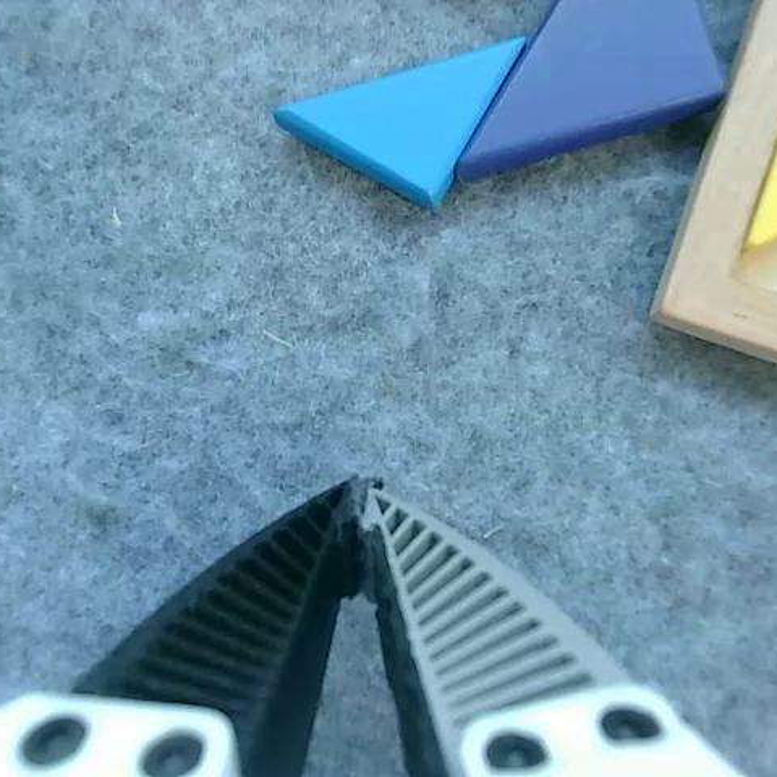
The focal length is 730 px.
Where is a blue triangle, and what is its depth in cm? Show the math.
Location: (405, 123)
Endpoints: (398, 73), (437, 205)
Size in pixels = sqrt((437 - 398)^2 + (205 - 73)^2) = 138 px
Actual size: about 2.4 cm
Distance from the camera = focal length * actual size / size in pixels = 730 * 2.4 / 138 = 12.7 cm
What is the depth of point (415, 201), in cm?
12.9
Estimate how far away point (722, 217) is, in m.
0.12
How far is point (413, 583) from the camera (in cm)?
9.9
